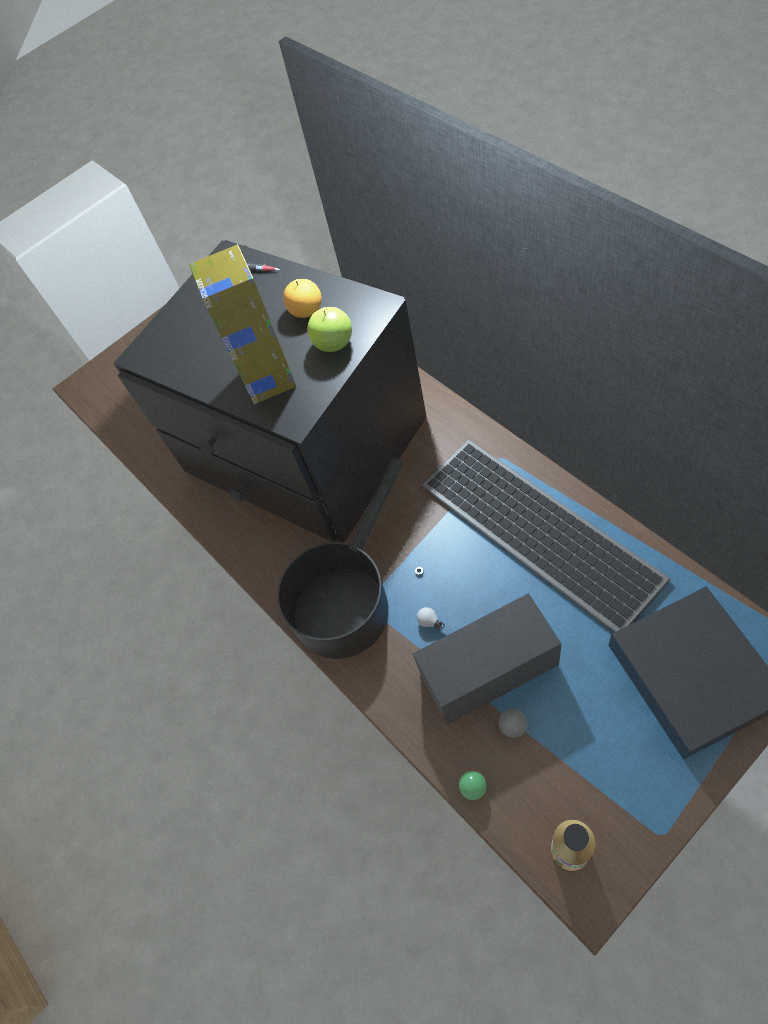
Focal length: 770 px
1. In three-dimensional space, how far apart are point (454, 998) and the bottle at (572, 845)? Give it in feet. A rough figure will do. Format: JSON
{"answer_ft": 4}
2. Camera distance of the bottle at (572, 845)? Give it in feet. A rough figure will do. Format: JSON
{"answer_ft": 3}
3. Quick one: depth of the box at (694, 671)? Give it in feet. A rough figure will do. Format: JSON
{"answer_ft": 4}
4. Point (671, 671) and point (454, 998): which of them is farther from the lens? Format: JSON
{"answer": "point (454, 998)"}
